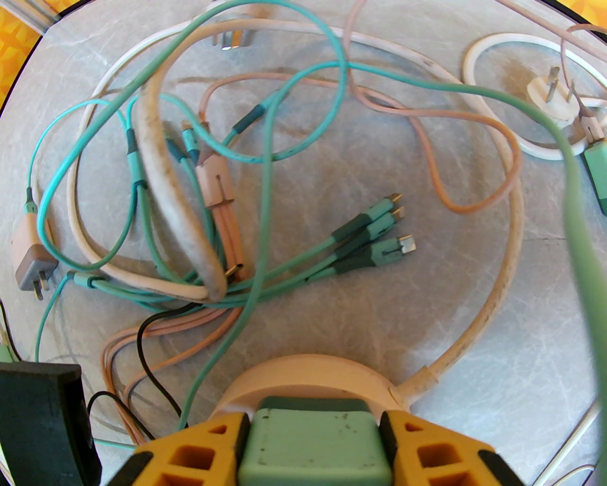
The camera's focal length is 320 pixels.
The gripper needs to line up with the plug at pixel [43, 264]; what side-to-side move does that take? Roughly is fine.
Left by 19 cm.
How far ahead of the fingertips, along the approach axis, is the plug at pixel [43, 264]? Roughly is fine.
9 cm.
